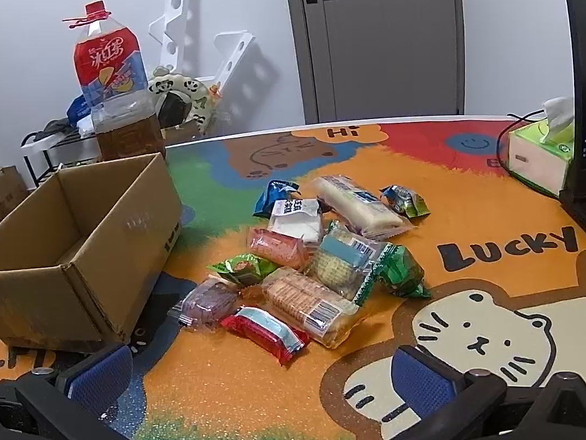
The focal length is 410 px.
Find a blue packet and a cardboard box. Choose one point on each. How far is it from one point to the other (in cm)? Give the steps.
Blue packet: at (279, 188), depth ≈ 46.6 cm
Cardboard box: at (67, 272), depth ≈ 26.6 cm
Difference across the image ≈ 18.1 cm
Depth difference = 46.6 - 26.6 = 20.0 cm
Distance = sqrt(difference across the image^2 + depth difference^2) = sqrt(18.1^2 + 20.0^2) = 27.0 cm
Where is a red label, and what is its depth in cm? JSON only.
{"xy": [100, 58], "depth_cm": 53.1}
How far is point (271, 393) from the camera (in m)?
0.278
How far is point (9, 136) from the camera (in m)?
2.218
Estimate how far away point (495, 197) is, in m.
0.429
